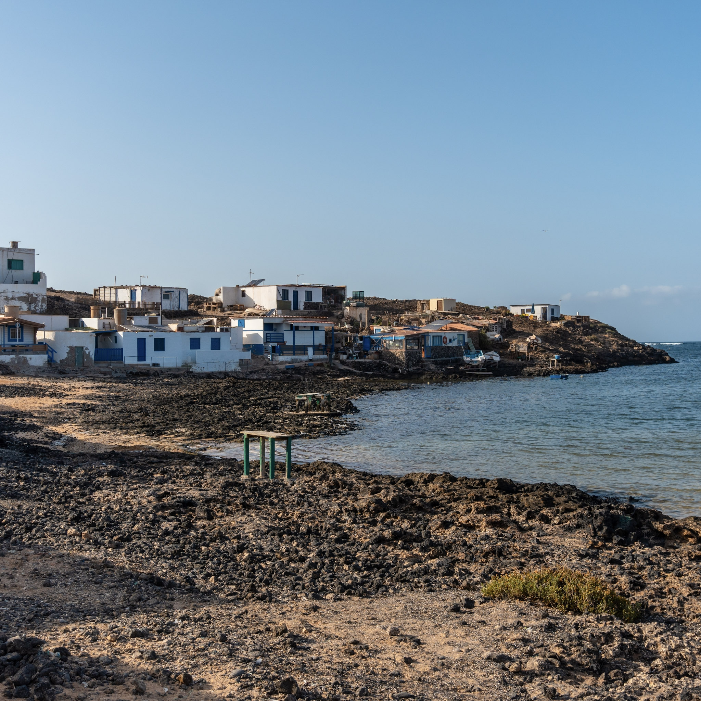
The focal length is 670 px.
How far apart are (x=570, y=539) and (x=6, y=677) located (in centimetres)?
1002

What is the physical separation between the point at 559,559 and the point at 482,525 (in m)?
2.24

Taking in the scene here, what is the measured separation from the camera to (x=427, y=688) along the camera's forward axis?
21.1ft

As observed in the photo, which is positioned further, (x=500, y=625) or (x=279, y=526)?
(x=279, y=526)

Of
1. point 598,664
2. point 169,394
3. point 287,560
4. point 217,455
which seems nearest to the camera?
point 598,664

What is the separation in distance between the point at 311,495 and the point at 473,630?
25.8ft

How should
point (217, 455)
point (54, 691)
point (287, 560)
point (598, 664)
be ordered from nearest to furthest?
point (54, 691) < point (598, 664) < point (287, 560) < point (217, 455)

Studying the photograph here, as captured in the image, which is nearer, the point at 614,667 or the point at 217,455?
the point at 614,667

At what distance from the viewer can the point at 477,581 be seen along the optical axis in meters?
10.2

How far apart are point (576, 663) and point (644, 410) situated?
116 feet

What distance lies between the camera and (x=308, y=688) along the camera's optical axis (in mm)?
6277

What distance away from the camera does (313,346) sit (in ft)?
202

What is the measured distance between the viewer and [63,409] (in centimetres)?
3141

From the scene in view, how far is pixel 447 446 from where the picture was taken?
25.5 meters

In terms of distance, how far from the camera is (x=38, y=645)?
6613 mm

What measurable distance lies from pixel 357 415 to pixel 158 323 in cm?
3254

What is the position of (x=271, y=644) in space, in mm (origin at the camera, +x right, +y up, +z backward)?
(-870, -3249, -7383)

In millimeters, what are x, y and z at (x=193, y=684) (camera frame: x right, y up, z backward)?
(-1477, -3135, -6262)

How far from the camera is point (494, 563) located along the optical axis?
1109 centimetres

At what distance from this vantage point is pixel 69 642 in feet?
23.2

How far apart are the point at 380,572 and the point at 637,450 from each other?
17825 millimetres

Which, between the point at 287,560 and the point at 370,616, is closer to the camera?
the point at 370,616

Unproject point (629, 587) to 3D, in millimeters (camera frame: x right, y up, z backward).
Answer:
(4199, -3565, -10031)
